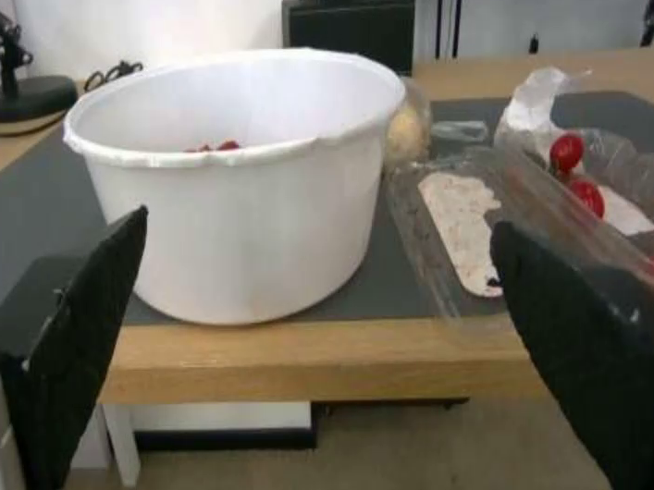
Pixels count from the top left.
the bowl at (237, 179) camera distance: 0.23 m.
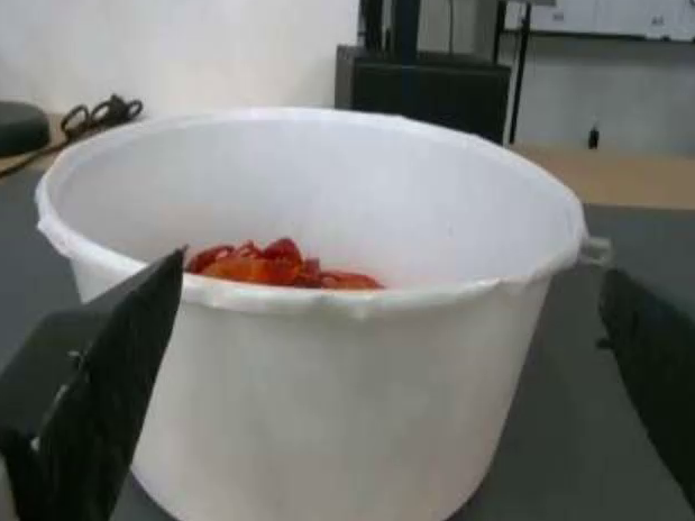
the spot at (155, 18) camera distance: 0.75 m.
